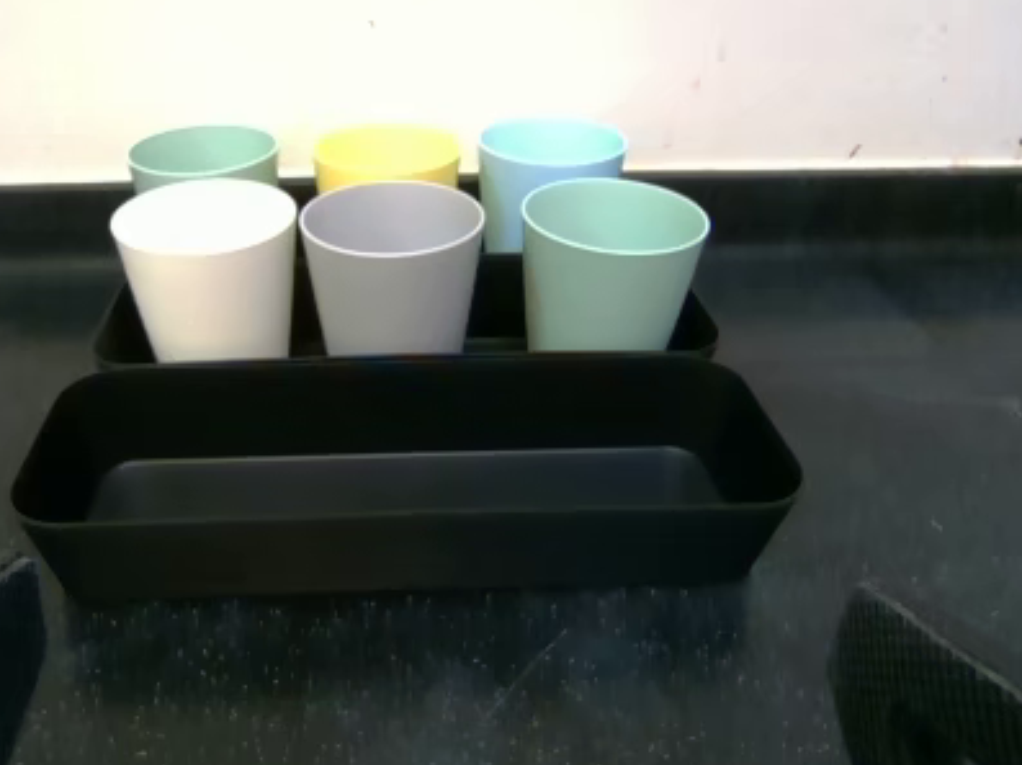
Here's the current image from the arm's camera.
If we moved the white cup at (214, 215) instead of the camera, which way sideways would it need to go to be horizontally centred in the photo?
right
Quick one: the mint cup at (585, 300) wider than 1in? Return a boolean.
true
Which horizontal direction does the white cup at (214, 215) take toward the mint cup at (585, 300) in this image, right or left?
right
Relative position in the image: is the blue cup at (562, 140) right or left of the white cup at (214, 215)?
right
